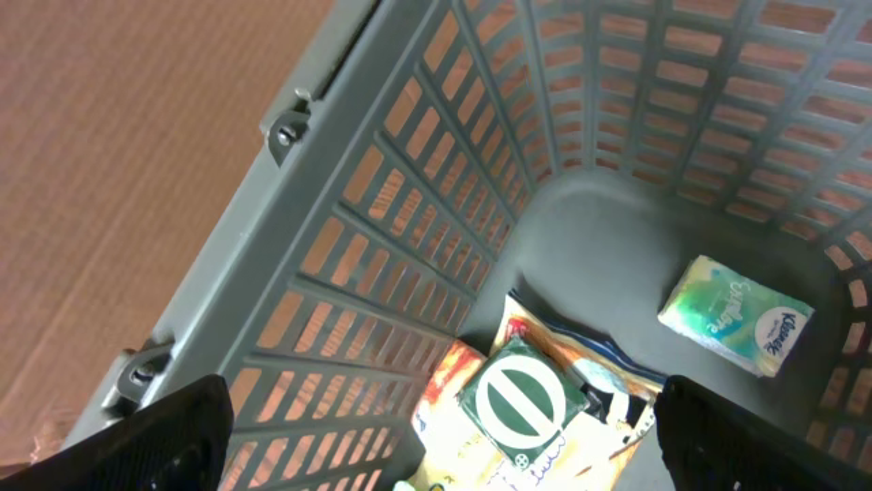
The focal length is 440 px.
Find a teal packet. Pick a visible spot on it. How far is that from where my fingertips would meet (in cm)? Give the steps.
Where the fingertips would meet: pixel (434, 402), depth ≈ 9.5 cm
Teal packet: pixel (743, 319), depth ≈ 28.3 cm
Ahead = object depth - fingertip depth = 28.3 - 9.5 = 18.8 cm
Right of the fingertips ≈ 19.7 cm
Down from the fingertips ≈ 1.4 cm
Straight-line distance = √(ahead² + right² + down²) = √(18.8² + 19.7² + 1.4²) = 27.3 cm
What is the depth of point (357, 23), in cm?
16.7
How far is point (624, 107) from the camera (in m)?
0.278
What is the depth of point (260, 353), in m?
0.185
